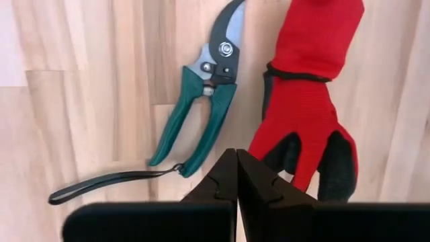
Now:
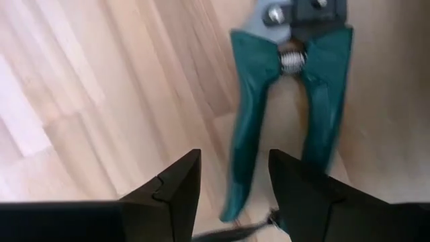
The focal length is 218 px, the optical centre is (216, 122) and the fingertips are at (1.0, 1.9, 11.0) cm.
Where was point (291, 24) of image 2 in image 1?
[212, 74]
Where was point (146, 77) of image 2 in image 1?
[122, 67]
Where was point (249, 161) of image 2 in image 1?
[172, 137]
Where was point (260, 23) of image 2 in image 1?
[198, 68]
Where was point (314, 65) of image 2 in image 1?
[217, 95]
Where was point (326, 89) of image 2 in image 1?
[219, 108]
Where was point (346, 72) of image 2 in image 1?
[229, 103]
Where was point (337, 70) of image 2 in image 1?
[226, 102]
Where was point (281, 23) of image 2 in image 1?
[208, 72]
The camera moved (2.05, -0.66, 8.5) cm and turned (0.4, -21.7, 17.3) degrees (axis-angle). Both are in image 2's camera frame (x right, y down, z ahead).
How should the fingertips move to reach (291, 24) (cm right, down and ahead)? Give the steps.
Same point in image 1: (212, 74)
Lens distortion: small
Without the rotation = (212, 74) rotated by (-0.4, 21.7, -17.3) degrees = (281, 64)
Shift in y = 64 - 24 = 40 px
Pixels from centre = 64 - 122 = -58 px
Depth = (focal length · move down - pixels from centre · move ahead) / shift = (218 · (-0.66) - (-58) · 8.5) / 40 = (-143.88 - (-493)) / 40 = 349.12 / 40 = 8.7 cm
Right of the camera = (x - centre x) · depth / focal length = (291 - 216) · 8.7 / 218 = 3.0 cm
Down from the camera = (y - centre y) · depth / focal length = (24 - 122) · 8.7 / 218 = -3.9 cm
From the fingertips = (right, down, depth) - fingertips = (3.0, -3.9, 8.7) - (1.0, 1.9, 11.0) = (2.0, -5.8, -2.3) cm
Would closing now pinch that exact spot? no
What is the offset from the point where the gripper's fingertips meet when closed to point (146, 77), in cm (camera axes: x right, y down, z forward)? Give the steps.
Same point in image 1: (122, 67)
Lens distortion: small
Without the rotation = (122, 67) rotated by (-0.4, 21.7, -17.3) degrees = (198, 89)
Shift in x = 198 - 146 = 52 px
Pixels from centre = 198 - 216 = -18 px
Depth = (focal length · move right - pixels from centre · move ahead) / shift = (218 · 2.05 - (-18) · 8.5) / 52 = (446.9 - (-153)) / 52 = 599.9 / 52 = 11.5 cm
Right of the camera = (x - centre x) · depth / focal length = (146 - 216) · 11.5 / 218 = -3.7 cm
Down from the camera = (y - centre y) · depth / focal length = (77 - 122) · 11.5 / 218 = -2.4 cm
From the fingertips = (right, down, depth) - fingertips = (-3.7, -2.4, 11.5) - (1.0, 1.9, 11.0) = (-4.7, -4.3, 0.5) cm
Would closing now pinch that exact spot? no
